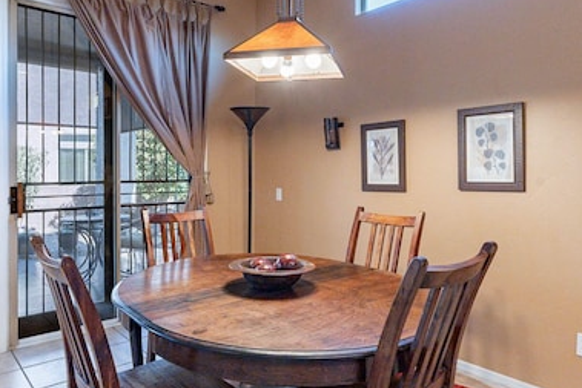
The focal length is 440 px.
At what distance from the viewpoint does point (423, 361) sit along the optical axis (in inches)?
55.6

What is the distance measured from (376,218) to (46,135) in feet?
8.19

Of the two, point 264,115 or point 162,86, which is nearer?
point 162,86

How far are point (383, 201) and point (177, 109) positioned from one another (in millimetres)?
1885

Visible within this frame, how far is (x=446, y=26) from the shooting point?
2.92 m

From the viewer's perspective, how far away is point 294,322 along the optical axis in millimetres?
1495

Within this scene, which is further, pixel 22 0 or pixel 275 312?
pixel 22 0

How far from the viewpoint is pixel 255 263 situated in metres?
1.97

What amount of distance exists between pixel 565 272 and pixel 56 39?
148 inches

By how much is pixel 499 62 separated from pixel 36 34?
325 cm

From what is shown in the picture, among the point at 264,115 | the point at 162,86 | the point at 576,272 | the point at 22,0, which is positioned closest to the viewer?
the point at 576,272

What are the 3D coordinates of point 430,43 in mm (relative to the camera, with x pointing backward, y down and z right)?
(-3009, -1043, 953)

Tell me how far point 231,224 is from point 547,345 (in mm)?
2754

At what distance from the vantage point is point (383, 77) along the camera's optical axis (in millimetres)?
3311

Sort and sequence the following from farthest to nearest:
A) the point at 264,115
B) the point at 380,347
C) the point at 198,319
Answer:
the point at 264,115 → the point at 198,319 → the point at 380,347

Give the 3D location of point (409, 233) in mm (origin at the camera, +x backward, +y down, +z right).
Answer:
(-3402, 290, 882)

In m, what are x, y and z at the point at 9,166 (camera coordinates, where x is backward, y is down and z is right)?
(-2.97, -0.20, -1.98)

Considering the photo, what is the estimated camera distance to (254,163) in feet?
14.6

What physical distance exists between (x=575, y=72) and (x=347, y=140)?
1.60 metres

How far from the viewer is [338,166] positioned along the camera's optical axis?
367 centimetres

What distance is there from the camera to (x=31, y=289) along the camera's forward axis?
3.31 metres

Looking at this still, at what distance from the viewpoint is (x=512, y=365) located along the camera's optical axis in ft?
9.07

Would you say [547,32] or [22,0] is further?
[22,0]
